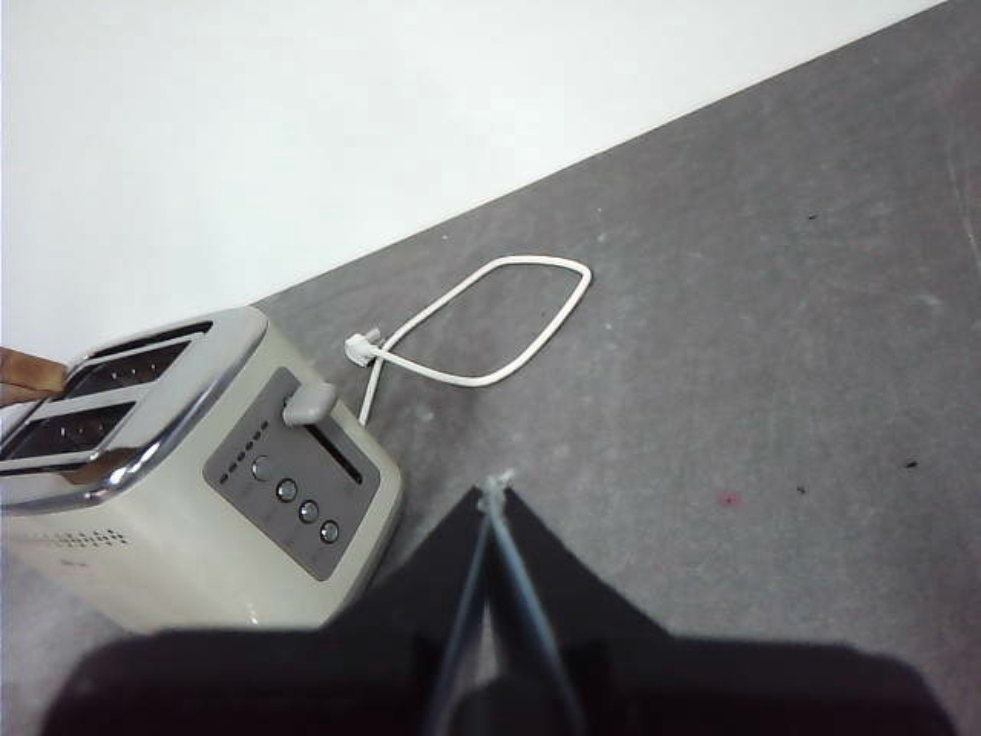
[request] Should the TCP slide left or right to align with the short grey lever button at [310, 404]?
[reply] Left.
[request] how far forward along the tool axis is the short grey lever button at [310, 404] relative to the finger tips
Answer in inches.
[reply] 9.4 inches.
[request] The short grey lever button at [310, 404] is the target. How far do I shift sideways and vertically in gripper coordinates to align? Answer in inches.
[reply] Left by 4.2 inches, down by 3.5 inches.
